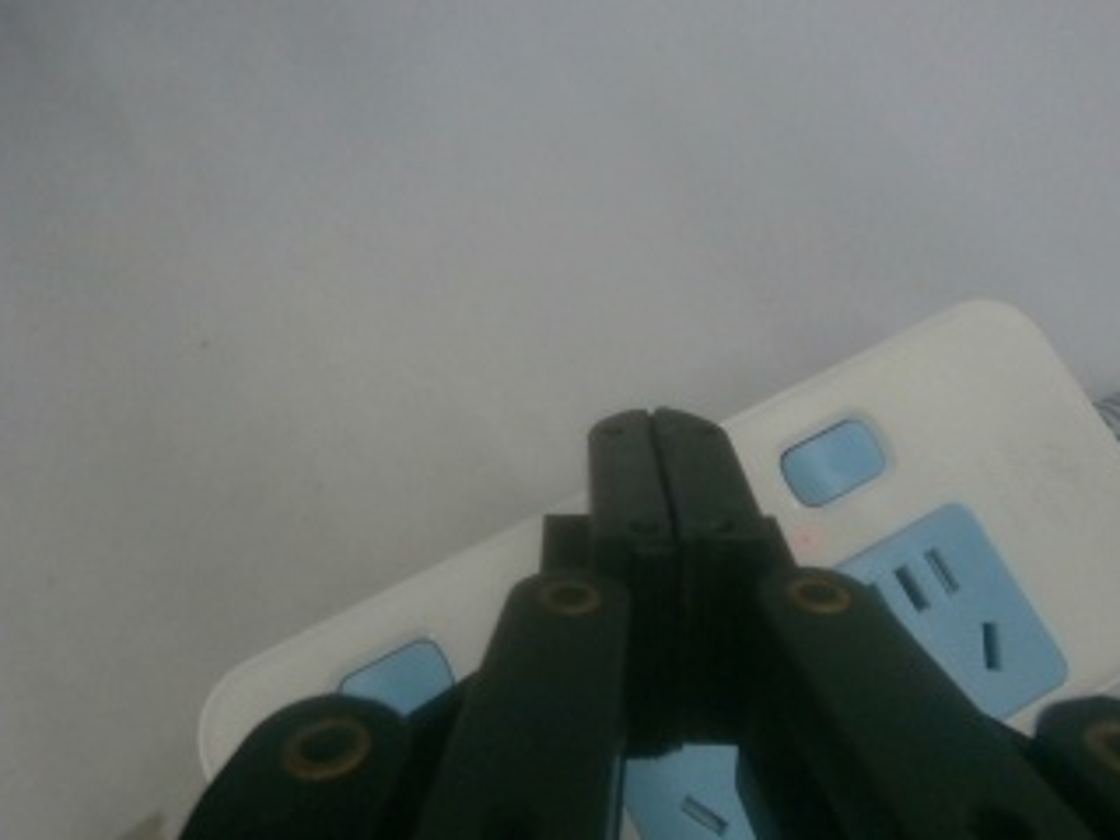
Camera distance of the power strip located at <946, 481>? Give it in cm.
13.5 centimeters.
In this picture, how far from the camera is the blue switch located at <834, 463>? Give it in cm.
13.5 centimeters.
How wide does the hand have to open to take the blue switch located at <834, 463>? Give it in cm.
1.1 centimeters.
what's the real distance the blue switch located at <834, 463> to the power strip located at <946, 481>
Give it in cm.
2.0 centimeters.
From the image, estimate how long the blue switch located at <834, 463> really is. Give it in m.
0.018 meters.
